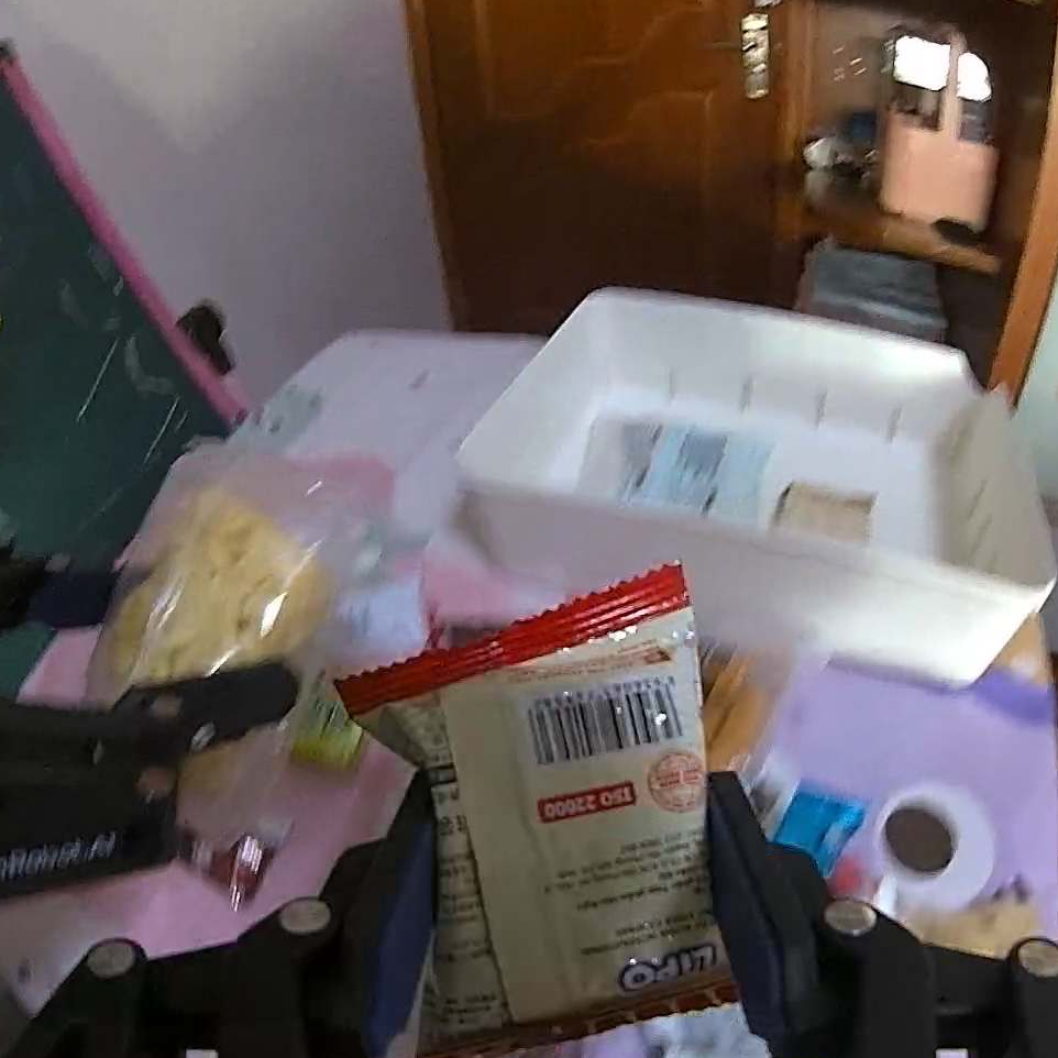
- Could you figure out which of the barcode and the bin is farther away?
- The bin.
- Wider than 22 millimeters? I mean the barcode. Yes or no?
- No.
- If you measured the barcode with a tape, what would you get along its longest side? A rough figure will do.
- 24 millimeters.
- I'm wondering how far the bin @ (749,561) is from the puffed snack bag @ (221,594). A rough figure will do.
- 235 millimeters.
